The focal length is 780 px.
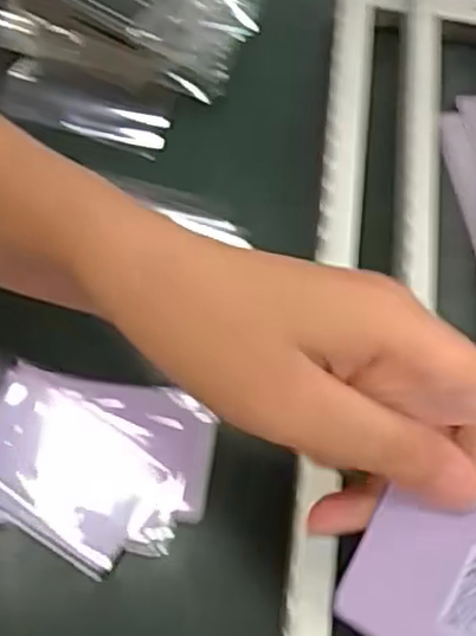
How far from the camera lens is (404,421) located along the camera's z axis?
0.731 feet

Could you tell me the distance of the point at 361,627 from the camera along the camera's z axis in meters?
0.235

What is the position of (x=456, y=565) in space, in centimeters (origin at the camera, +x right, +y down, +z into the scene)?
(6.5, 7.2, 22.7)

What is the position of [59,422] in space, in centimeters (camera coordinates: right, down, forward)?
(-7.9, 4.7, 38.1)

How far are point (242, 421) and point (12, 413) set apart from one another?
176 millimetres

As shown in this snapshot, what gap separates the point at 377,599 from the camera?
0.771 ft

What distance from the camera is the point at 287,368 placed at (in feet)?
0.747

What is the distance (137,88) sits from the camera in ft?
1.499

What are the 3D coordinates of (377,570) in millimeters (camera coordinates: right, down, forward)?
(43, 75, 236)

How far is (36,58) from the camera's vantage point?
0.467 m

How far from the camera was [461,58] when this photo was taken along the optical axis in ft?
1.578

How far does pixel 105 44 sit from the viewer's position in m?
0.445

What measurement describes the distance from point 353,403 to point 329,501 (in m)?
0.040

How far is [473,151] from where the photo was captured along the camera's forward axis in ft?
1.515
